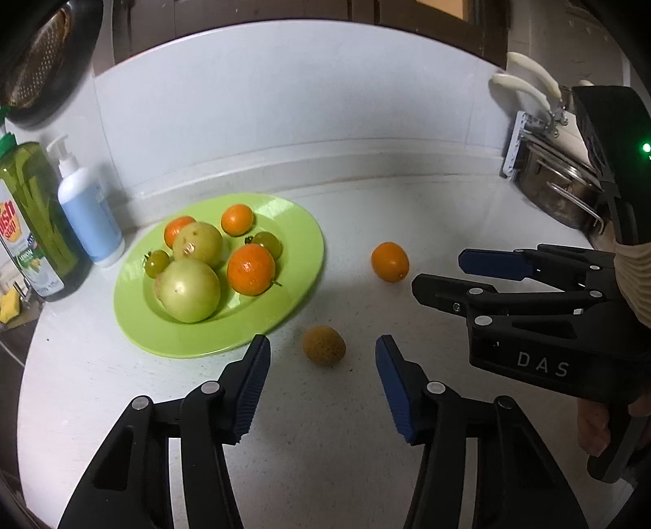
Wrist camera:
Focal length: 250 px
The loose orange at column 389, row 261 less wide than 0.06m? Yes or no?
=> Yes.
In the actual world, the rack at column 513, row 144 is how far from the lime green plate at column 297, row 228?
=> 0.488m.
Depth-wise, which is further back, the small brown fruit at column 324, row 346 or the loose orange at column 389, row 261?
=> The loose orange.
